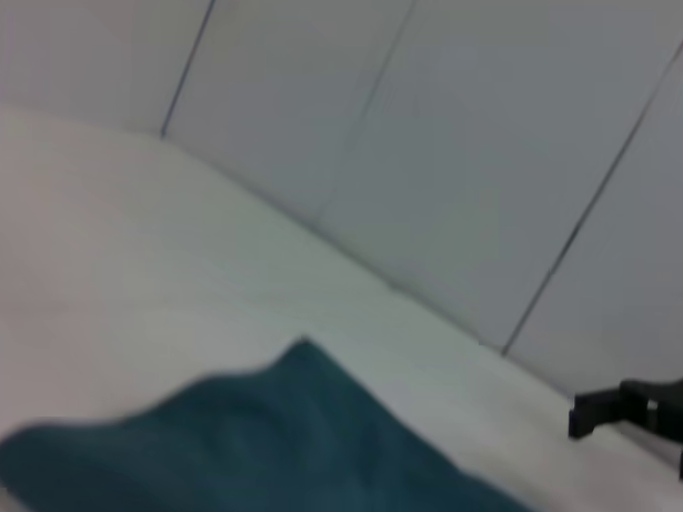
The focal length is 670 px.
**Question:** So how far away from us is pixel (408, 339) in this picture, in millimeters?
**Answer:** 800 mm

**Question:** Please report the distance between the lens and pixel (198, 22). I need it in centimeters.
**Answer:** 121.5 cm

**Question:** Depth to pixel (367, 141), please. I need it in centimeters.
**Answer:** 106.4 cm

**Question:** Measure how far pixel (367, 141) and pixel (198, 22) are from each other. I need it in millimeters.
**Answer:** 408 mm

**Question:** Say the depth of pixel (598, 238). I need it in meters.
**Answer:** 0.887 m

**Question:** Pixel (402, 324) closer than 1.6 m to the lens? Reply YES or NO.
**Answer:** YES

